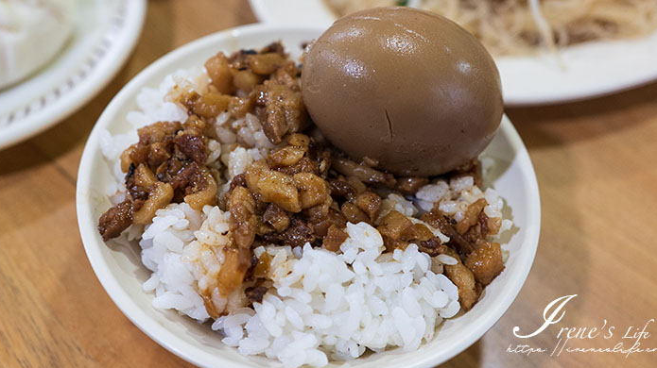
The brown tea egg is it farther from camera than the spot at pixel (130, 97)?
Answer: no
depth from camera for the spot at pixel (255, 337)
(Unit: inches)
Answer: 8.1
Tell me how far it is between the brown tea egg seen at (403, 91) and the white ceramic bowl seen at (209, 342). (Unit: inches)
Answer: 3.2
